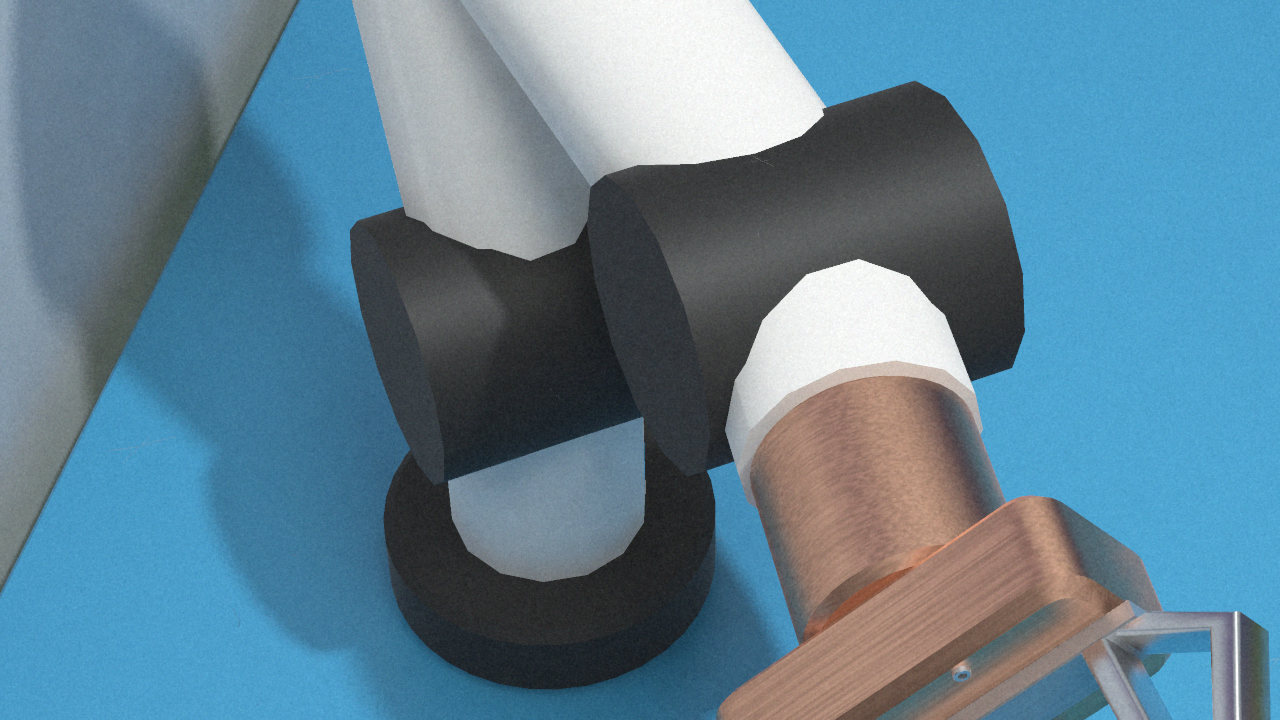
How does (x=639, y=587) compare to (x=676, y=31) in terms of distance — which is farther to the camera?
(x=639, y=587)

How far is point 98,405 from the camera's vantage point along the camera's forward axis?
1.127 m

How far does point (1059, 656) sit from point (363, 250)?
329 millimetres

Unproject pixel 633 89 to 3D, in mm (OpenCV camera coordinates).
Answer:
(-2, -80, 831)

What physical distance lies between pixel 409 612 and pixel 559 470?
0.100 meters

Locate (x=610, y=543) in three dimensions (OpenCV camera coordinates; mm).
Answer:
(-11, 66, 1018)

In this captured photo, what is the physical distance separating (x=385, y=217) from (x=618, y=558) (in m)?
0.166

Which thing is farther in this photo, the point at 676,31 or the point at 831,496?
the point at 676,31

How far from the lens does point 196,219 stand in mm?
1197

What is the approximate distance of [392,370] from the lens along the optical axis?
38.20 inches

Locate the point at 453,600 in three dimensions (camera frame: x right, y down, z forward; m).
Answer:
(-0.067, 0.087, 1.015)

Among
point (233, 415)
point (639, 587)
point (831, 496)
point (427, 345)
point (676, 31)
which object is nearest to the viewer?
point (831, 496)

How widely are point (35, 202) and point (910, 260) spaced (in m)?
0.416

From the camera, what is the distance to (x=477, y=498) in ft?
3.279

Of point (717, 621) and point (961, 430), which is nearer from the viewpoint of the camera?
point (961, 430)

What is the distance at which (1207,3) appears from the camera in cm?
127.8

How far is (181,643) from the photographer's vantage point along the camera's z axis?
104.7 cm

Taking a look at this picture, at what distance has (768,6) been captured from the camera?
4.208 feet

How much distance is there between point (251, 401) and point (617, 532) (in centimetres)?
19.0

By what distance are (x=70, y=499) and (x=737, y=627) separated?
0.872 ft

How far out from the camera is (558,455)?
3.180 ft

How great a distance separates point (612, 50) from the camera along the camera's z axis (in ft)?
2.732

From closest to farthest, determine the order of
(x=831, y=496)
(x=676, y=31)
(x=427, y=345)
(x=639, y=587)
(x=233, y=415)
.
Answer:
1. (x=831, y=496)
2. (x=676, y=31)
3. (x=427, y=345)
4. (x=639, y=587)
5. (x=233, y=415)
